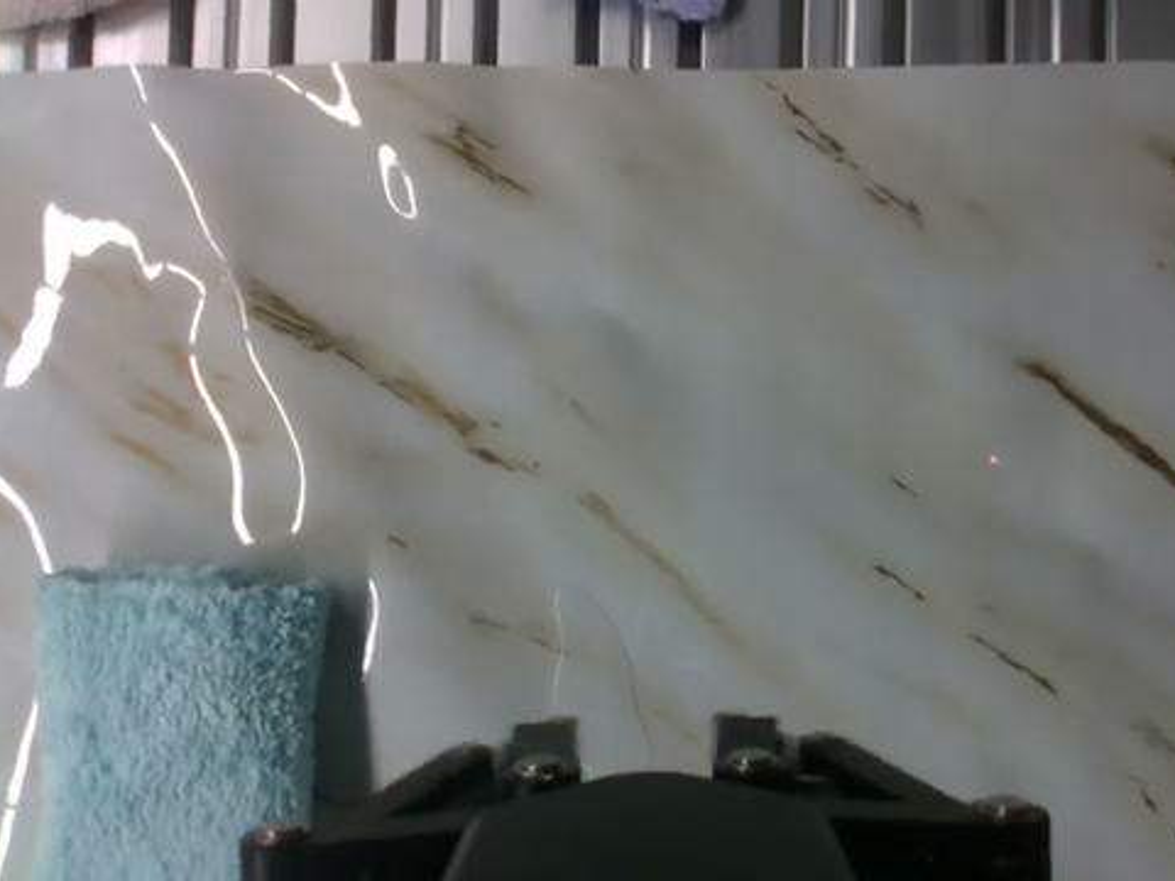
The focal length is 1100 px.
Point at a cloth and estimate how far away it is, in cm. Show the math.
Position in the image: (167, 720)
Edges: (39, 721), (313, 723)
Apparent size = sqrt((313 - 39)^2 + (723 - 721)^2) = 274 px
Real size: about 9.2 cm
Depth = focal length * real size / apparent size = 1100 * 9.2 / 274 = 36.9 cm
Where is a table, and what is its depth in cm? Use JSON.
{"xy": [857, 368], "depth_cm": 42.0}
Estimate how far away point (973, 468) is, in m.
0.419
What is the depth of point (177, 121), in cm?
42.5
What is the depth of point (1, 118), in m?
0.426
